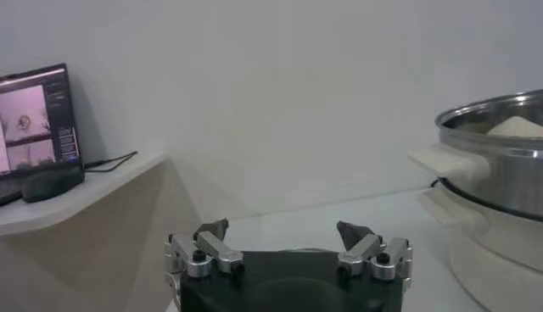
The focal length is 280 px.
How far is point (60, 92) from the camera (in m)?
0.654
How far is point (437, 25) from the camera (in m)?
0.568
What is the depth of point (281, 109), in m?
0.640
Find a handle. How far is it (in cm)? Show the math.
Position in the image: (455, 164)
Opposite edges: (415, 152), (488, 175)
Apparent size = sqrt((488 - 415)**2 + (175 - 152)**2) = 77 px
Real size ~ 8.1 cm
Distance = focal length * real size / apparent size = 280 * 8.1 / 77 = 29.5 cm
